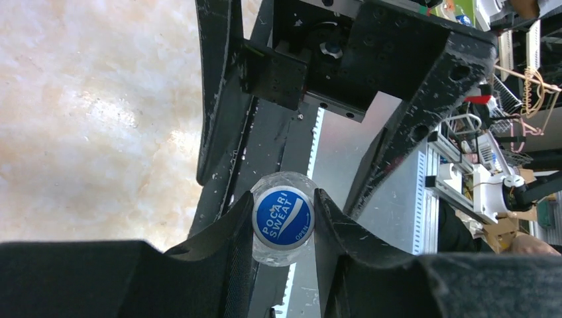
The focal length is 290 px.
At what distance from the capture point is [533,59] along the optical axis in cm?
281.5

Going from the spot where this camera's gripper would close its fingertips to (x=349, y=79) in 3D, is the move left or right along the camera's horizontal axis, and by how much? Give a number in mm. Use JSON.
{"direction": "right", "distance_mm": 37}

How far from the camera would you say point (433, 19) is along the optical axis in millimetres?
122

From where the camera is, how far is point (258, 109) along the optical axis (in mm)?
410

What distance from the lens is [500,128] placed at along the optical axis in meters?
2.89

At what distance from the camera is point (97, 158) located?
276mm

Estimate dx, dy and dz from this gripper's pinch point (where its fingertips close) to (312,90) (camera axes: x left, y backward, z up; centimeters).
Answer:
(-1.9, -5.4, 6.8)

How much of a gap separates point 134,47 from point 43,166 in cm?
15.1

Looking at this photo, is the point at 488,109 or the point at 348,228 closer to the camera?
the point at 348,228

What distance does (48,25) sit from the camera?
26.4 centimetres

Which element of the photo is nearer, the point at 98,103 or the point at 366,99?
the point at 366,99

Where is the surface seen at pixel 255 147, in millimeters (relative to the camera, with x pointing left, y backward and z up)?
(42, -399, 16)

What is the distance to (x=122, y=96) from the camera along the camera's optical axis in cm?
29.8

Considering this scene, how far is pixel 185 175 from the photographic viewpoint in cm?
33.2

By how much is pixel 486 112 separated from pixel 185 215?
3078mm

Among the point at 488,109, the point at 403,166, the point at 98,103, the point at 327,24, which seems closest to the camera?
the point at 327,24

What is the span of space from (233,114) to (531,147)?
4007mm

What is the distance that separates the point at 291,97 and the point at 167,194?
19.7cm

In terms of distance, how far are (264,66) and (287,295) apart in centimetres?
33.0

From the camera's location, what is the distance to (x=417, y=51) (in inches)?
5.30

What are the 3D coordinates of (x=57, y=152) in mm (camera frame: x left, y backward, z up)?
(207, -257, 6)

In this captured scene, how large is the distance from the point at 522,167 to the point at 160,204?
3595 mm

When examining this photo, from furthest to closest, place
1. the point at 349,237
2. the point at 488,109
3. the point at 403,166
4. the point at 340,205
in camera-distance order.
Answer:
the point at 488,109 > the point at 403,166 > the point at 340,205 > the point at 349,237

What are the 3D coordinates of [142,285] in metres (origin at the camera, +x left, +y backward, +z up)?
(0.016, -0.033, -0.015)

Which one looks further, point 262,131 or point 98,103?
point 262,131

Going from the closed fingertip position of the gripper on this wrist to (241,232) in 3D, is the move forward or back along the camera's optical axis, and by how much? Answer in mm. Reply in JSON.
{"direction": "back", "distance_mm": 51}

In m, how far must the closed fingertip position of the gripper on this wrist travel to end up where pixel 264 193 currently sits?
0.02
